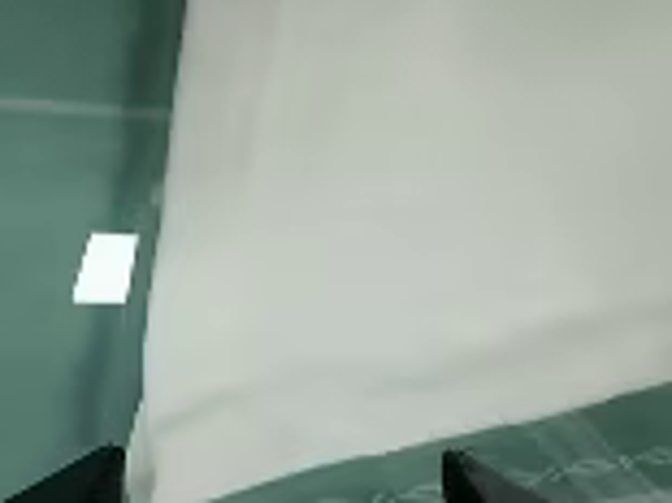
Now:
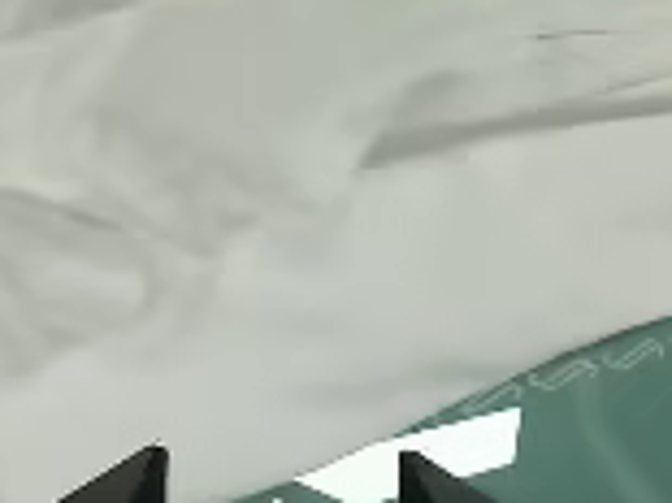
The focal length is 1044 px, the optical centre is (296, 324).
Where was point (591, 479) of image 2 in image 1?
out of view
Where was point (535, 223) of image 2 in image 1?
out of view
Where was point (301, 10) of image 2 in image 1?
out of view
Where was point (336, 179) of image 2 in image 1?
out of view
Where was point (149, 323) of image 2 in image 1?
out of view
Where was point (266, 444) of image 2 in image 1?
out of view
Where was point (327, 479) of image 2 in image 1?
out of view
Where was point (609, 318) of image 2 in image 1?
out of view
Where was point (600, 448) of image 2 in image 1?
out of view
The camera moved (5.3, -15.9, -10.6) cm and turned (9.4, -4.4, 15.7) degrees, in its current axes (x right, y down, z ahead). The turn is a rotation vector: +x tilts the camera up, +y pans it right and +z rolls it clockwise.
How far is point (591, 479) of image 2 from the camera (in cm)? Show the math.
Match in image 1: out of view, so can't triangulate
Depth by eye ≈ 37.6 cm
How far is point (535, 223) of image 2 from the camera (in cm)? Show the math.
Match in image 1: out of view, so can't triangulate
Depth by eye ≈ 31.4 cm
